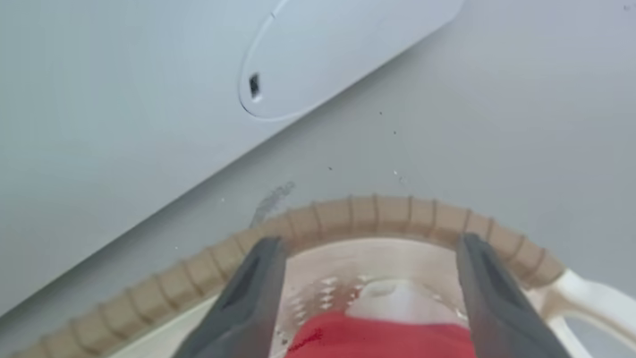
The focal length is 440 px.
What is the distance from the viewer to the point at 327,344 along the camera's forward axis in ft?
0.48

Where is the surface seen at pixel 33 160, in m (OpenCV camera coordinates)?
(-0.092, -0.005, 0.158)

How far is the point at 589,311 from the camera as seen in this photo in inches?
4.31

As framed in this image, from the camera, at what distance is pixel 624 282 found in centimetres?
26.6

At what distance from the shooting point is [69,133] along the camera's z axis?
0.521 feet

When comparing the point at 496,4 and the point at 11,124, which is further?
the point at 496,4

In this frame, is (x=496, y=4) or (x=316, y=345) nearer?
(x=316, y=345)

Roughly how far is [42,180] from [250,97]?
0.09 m

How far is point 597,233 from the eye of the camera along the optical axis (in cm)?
28.1

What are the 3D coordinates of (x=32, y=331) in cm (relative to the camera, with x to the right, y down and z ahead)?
(-15.7, 8.5, 25.8)

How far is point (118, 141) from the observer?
0.18 m

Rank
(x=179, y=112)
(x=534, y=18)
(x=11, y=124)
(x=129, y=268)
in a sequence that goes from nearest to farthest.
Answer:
(x=11, y=124) < (x=179, y=112) < (x=129, y=268) < (x=534, y=18)

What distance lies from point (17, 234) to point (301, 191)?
148mm

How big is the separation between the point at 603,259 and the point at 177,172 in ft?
0.89

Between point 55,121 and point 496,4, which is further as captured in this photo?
point 496,4

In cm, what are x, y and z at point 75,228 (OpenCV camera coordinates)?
(-10.6, 2.3, 20.8)

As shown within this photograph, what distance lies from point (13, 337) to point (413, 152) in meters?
0.26

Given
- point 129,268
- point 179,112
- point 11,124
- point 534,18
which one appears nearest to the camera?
point 11,124

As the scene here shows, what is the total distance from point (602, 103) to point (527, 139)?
0.238 feet

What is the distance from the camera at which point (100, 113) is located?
0.527 ft

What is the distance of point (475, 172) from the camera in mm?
299

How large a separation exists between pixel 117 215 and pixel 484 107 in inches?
9.67

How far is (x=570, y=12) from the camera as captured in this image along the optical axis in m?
0.35
